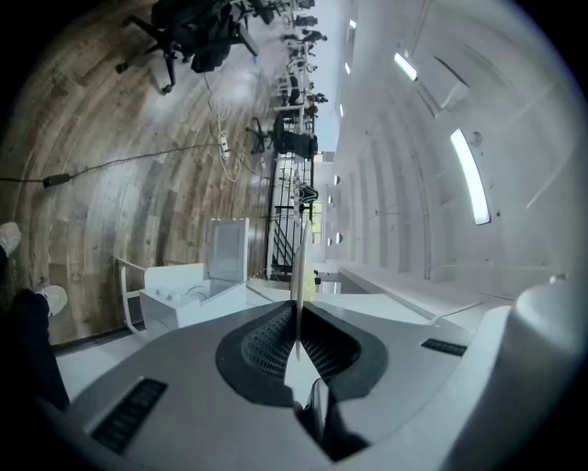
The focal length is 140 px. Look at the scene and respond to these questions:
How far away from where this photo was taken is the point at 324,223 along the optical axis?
4.95 metres

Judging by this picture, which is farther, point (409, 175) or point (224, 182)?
point (409, 175)

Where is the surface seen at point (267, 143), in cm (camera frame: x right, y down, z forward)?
(-52.3, -175.1, 235.9)

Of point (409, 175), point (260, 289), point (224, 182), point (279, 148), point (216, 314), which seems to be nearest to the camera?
point (216, 314)

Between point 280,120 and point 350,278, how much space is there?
12.418 ft

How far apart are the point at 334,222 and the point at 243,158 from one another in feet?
12.60

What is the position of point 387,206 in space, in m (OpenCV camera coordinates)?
(2.654, -0.806, 3.548)

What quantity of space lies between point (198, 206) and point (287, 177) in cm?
258.9

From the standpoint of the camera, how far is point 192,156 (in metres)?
0.95

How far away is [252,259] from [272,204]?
142.4cm

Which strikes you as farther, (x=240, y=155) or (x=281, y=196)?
(x=281, y=196)

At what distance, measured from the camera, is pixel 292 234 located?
3284mm

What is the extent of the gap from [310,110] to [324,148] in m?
1.49

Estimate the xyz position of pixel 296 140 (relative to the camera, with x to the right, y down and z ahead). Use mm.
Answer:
(20, -1657, 2174)

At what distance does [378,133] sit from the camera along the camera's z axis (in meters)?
3.47

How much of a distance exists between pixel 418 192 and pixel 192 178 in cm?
382.8

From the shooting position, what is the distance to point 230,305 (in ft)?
1.87

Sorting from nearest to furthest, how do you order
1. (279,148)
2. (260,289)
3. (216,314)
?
(216,314) < (260,289) < (279,148)

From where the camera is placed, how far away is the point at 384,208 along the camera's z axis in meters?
3.60

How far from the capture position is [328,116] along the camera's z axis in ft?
13.16

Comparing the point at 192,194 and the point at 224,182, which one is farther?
the point at 224,182

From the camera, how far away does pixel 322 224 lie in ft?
16.30

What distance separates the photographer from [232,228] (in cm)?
73.7
